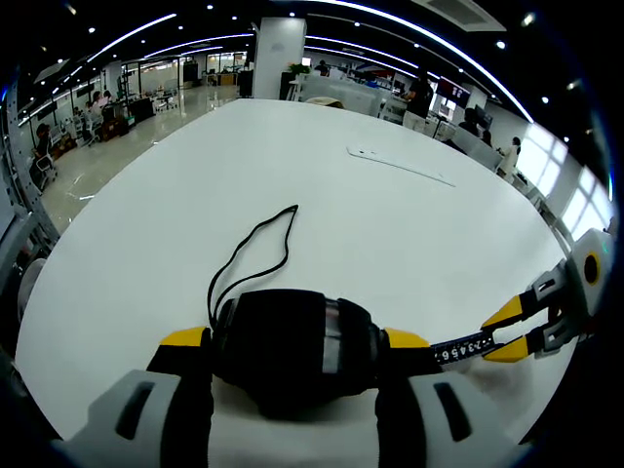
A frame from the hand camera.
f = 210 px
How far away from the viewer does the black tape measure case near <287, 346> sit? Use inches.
2.7

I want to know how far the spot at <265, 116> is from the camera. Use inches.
21.1

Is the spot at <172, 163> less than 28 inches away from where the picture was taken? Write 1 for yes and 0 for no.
1

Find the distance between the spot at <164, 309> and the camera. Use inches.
5.2

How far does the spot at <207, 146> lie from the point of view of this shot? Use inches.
13.5

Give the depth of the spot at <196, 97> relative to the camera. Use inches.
150.9

